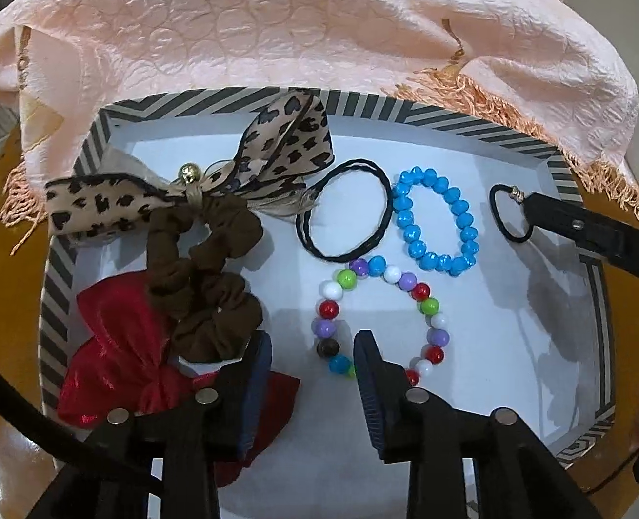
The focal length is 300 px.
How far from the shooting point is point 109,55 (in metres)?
0.147

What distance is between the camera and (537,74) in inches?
7.36

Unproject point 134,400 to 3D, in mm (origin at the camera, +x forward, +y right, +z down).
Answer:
(95, -75, 57)

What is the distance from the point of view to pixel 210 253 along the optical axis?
120mm

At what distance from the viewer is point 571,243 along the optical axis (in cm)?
18.3

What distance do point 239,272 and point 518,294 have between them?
171mm

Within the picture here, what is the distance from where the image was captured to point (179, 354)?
11.7 centimetres

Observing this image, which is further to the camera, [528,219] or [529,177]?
[529,177]

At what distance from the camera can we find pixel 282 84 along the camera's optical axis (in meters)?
0.189

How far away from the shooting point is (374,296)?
0.149 metres

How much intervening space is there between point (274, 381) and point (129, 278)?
3.22 inches

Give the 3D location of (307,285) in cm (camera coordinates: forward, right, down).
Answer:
(14.5, -0.6, 1.3)

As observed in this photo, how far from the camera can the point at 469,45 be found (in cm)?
20.4

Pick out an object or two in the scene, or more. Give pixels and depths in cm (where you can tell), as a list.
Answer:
- red bow (119, 350): 10.2 cm
- pink cloth (294, 23): 17.1 cm
- brown scrunchie (211, 291): 12.1 cm
- blue bead bracelet (436, 223)
- multicolor bead bracelet (380, 316)

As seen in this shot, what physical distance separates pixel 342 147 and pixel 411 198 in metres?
0.052

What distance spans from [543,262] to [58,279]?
11.60 inches

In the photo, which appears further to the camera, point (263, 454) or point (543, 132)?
point (543, 132)

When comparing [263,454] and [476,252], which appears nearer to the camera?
[263,454]
